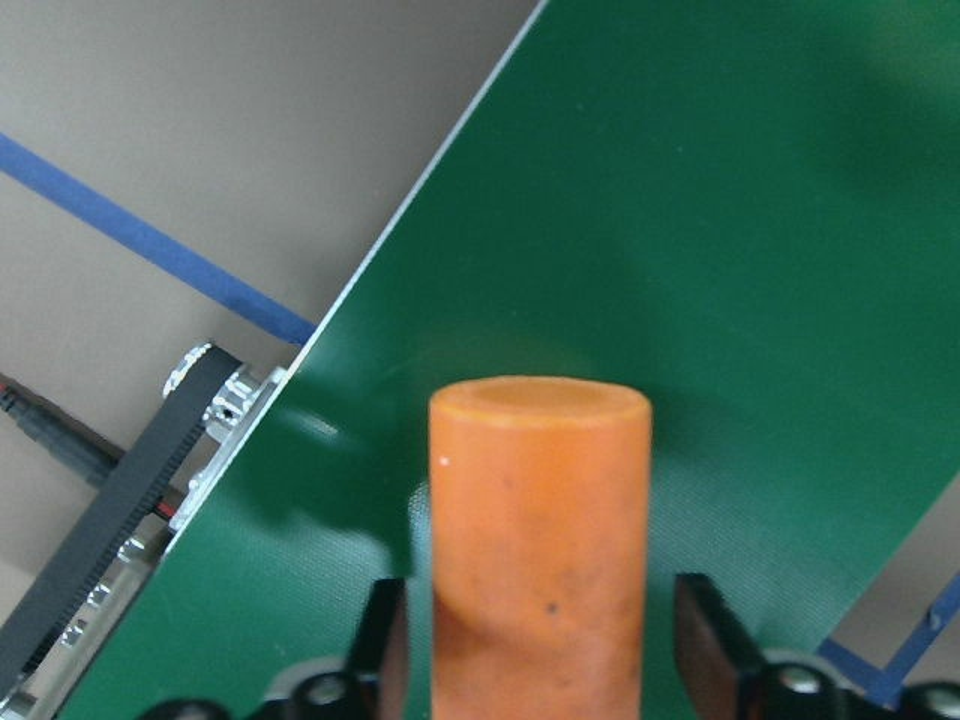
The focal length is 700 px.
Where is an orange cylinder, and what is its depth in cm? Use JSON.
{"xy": [537, 458], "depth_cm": 12.8}
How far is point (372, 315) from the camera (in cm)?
16.0
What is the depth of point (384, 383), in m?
0.163
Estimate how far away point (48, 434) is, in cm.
22.7
